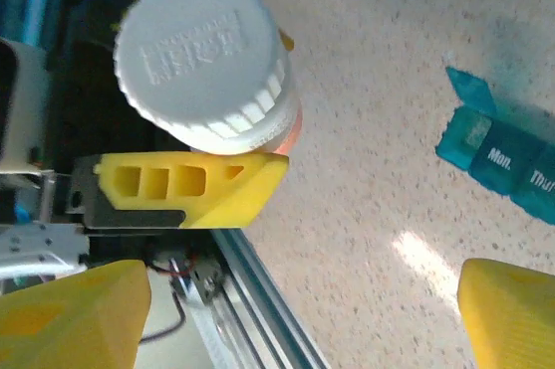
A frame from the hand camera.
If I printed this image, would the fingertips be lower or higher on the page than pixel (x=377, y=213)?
Lower
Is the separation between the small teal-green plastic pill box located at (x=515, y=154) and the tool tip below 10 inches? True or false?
True
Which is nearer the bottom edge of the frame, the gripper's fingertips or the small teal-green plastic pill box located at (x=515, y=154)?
The gripper's fingertips
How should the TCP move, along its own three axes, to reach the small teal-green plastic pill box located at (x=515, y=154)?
Right by 5.0 inches, down by 1.6 inches, forward by 5.2 inches
